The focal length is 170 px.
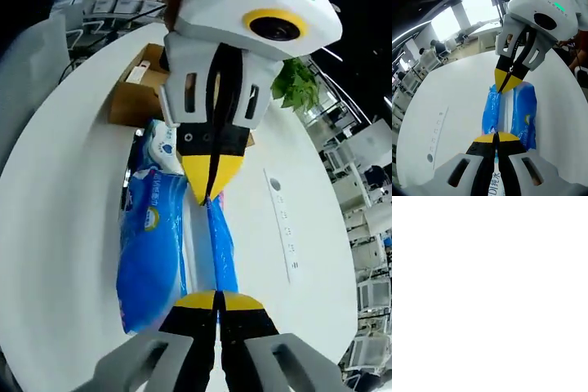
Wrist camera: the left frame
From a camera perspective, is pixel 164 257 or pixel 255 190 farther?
pixel 255 190

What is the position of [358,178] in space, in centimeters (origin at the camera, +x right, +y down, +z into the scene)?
(277.5, -39.3, 200.1)

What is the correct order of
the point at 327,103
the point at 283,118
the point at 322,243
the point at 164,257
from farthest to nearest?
the point at 327,103, the point at 283,118, the point at 322,243, the point at 164,257

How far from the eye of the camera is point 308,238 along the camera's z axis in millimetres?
394

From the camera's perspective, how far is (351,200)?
2023mm

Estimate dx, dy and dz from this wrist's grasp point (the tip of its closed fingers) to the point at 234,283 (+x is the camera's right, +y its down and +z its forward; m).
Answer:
(0.002, 0.006, 0.005)

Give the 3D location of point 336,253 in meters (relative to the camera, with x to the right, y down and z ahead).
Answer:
(0.523, 0.209, 0.460)

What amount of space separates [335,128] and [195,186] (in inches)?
250.78

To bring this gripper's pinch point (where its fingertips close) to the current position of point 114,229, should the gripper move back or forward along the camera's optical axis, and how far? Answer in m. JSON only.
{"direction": "forward", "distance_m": 0.087}

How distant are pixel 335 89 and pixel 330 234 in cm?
692.6

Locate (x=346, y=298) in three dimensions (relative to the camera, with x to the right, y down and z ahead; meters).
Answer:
(0.577, 0.398, 0.390)

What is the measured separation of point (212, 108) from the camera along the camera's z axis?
0.104 m

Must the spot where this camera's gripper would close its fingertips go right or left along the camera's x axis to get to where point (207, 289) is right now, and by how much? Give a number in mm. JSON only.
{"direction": "left", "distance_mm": 21}

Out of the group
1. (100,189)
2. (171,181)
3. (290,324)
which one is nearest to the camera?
(171,181)

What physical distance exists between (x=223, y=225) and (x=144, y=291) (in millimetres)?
87

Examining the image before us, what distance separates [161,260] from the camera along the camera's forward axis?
110 millimetres

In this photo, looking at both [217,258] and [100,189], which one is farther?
[100,189]

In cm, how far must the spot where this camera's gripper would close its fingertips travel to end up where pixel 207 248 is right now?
3.4

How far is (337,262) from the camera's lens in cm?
44.2

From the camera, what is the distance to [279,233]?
34.5 cm

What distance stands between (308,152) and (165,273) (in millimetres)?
885

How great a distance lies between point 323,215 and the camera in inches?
19.95

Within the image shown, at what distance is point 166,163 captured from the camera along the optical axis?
0.203m

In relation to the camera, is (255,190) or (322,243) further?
(322,243)

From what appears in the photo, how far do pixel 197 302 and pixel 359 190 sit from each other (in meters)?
3.180

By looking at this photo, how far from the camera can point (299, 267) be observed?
0.331 metres

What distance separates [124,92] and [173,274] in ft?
0.875
